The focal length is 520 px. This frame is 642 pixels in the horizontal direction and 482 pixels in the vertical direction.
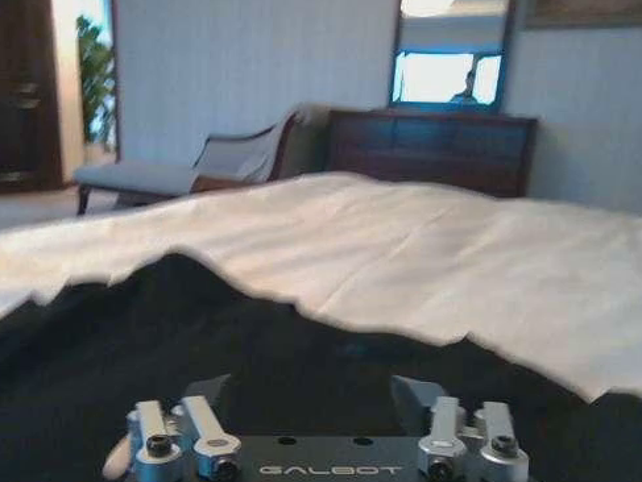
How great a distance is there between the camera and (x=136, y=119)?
433.7cm

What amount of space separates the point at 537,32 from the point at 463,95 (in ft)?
1.696

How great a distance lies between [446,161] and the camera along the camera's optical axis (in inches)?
118.16

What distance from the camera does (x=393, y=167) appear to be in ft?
10.227

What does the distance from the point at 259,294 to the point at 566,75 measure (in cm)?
319.5

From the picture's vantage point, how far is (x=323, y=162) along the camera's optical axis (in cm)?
349.3

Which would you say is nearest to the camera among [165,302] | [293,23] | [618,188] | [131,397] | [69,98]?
[131,397]

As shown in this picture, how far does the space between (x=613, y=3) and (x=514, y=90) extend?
0.631 meters

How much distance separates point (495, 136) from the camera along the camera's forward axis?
288.5 cm

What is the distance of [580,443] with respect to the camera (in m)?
0.320

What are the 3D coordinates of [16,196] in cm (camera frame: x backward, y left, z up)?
(-441.8, 269.4, 39.3)

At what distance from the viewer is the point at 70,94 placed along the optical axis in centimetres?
491.2

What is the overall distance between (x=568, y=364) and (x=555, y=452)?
14.6 centimetres

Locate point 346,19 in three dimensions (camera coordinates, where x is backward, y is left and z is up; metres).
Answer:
(-3.551, -0.161, 1.477)

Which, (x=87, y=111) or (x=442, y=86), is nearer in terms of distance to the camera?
(x=442, y=86)

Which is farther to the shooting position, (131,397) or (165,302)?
(165,302)

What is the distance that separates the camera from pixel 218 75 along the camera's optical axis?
13.072 feet

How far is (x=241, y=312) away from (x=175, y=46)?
4091mm

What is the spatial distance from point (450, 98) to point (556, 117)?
2.094 feet

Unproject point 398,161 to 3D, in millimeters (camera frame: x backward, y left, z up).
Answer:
(-3102, -451, 462)

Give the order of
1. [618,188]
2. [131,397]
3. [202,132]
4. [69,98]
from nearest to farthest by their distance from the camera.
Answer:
[131,397], [618,188], [202,132], [69,98]

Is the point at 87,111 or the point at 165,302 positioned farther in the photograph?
the point at 87,111

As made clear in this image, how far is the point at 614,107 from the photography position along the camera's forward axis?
3.082 metres
